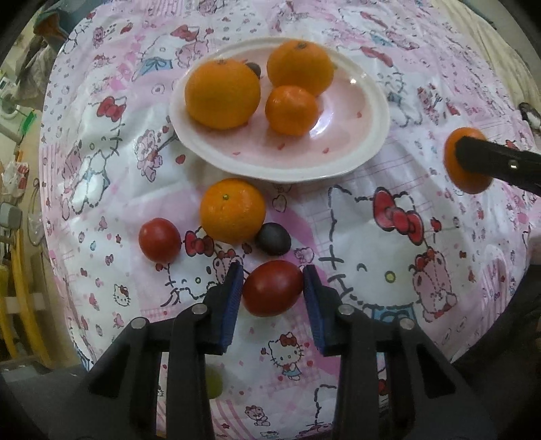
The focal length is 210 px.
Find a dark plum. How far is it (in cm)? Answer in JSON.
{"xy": [273, 239], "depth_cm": 14.0}
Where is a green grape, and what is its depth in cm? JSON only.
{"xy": [214, 386], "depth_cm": 10.2}
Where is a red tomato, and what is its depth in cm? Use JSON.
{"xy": [160, 239], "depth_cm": 12.5}
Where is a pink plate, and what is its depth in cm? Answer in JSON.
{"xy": [342, 142], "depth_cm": 16.2}
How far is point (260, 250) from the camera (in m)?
0.15
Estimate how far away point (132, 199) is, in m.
0.14
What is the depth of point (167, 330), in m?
0.07
